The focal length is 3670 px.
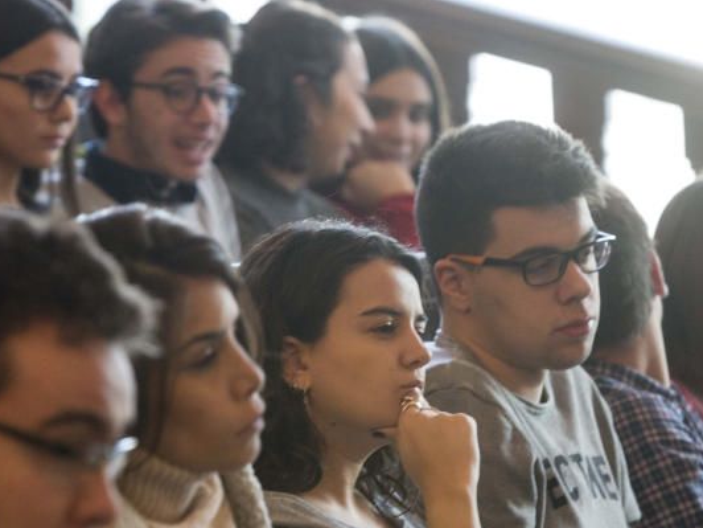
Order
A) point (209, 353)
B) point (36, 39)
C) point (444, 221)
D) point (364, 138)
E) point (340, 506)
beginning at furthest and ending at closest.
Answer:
point (364, 138) → point (36, 39) → point (444, 221) → point (340, 506) → point (209, 353)

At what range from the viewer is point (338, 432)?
3613 millimetres

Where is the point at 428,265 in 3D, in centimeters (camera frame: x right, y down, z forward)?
(9, 0, 432)

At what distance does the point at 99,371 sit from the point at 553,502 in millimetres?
1788

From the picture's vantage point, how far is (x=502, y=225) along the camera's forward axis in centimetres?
418

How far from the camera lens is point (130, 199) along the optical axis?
578cm

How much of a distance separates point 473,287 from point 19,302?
6.69ft

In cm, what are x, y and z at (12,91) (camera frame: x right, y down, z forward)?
(-49, -25, 529)

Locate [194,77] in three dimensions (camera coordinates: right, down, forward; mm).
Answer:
(-247, -294, 5809)

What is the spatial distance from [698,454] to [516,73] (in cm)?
228

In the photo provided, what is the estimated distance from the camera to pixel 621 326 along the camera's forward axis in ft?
15.3

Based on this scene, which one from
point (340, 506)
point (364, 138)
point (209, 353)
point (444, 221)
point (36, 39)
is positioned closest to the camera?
point (209, 353)

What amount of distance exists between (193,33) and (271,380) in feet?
7.45

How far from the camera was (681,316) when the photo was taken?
5203 millimetres

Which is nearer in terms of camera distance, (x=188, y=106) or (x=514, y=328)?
(x=514, y=328)

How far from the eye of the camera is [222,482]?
3148 mm

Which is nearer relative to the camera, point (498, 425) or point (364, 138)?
point (498, 425)

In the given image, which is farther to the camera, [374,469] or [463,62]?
[463,62]

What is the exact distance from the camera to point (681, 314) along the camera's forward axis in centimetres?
520

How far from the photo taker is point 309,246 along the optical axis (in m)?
3.66

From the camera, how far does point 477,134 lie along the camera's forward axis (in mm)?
4283

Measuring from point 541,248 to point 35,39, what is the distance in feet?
4.51

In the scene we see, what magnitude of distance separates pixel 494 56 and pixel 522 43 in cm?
17
